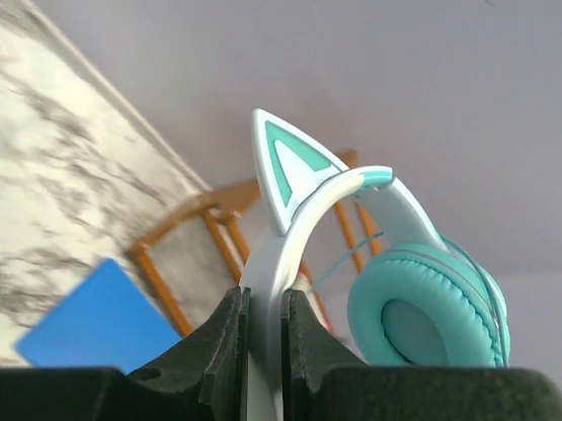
measured fingertip distance to the cat ear near (294, 162) ... 5.5 centimetres
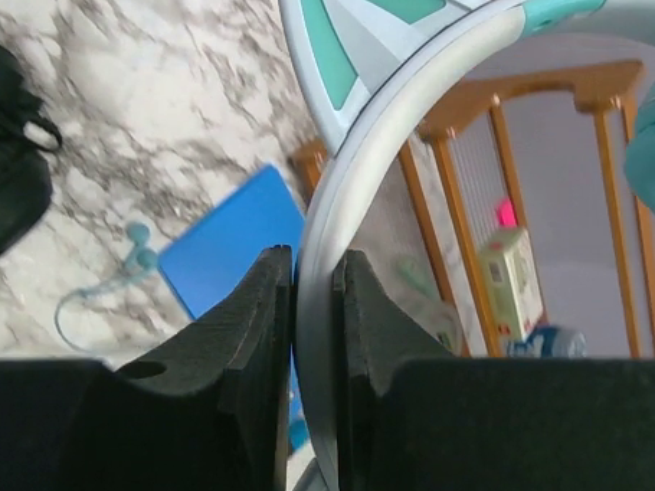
measured fingertip distance to the cat ear near (359, 7) ... 6.6 centimetres
